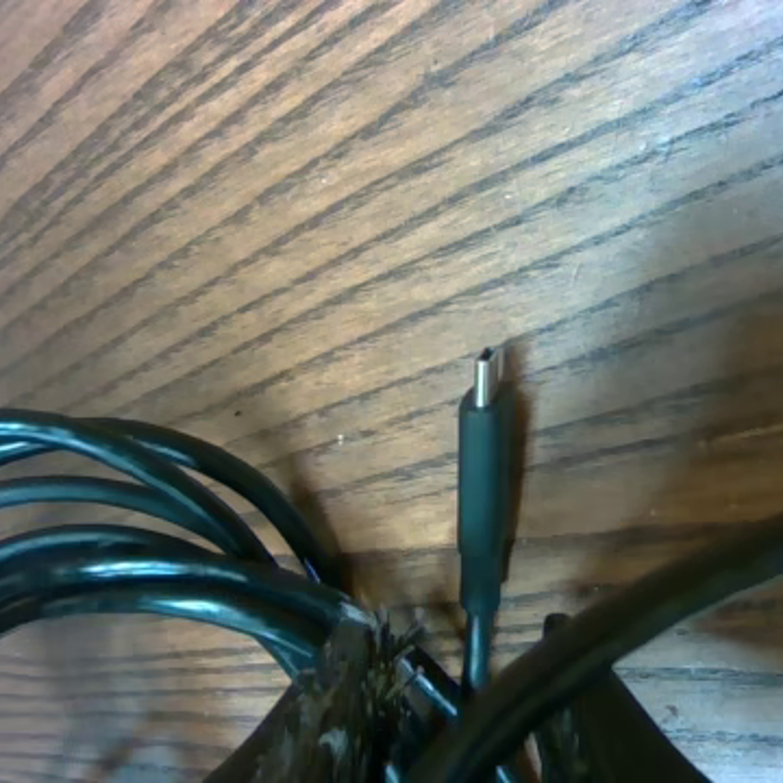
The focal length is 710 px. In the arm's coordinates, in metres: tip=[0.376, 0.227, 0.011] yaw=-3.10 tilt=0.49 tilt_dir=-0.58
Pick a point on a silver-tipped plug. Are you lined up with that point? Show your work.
Silver-tipped plug: at (481, 460)
Where the gripper would land: (522, 590)
Offset right in the image ≈ -0.005 m
Offset up in the image ≈ 0.022 m
Image right, in the arm's axes = (cos(yaw), sin(yaw)) = (cos(-3.10), sin(-3.10)) = (-0.999, -0.042)
Image up, in the arm's axes = (-sin(yaw), cos(yaw)) = (0.042, -0.999)
Move = offset right * image right + offset up * image up = -0.005 * (-0.999, -0.042) + 0.022 * (0.042, -0.999) = (0.006, -0.022) m
New position = tip + move = (0.376, 0.227) + (0.006, -0.022) = (0.382, 0.205) m
Length of the move = sqrt(0.006^2 + (-0.022)^2) = 0.023 m
Lined up (within 0.02 m)? 0.023 >= 0.02, so no
